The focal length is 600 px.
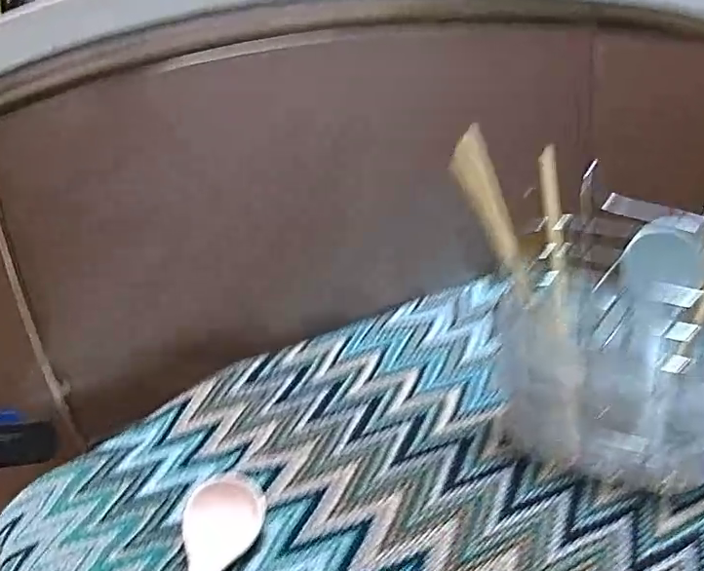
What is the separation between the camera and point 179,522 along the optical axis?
1.144 ft

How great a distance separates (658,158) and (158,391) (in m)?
0.60

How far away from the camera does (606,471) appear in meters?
0.32

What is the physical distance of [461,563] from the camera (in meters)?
0.29

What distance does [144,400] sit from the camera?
529 mm

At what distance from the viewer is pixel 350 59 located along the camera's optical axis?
0.49 meters

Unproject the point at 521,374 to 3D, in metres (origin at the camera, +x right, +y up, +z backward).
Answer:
(0.098, -0.051, -0.337)

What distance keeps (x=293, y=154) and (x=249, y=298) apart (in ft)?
0.43

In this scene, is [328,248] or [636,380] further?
[328,248]

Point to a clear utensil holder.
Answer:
(619, 385)

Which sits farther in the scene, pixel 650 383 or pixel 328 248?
pixel 328 248

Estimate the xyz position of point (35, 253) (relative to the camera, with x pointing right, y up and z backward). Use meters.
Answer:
(-0.262, 0.042, -0.450)

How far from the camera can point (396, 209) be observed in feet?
1.83

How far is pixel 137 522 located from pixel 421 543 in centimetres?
18.8

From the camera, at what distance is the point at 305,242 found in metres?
0.54

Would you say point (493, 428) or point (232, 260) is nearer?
point (493, 428)

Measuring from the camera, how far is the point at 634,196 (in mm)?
659

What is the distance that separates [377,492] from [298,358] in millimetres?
185
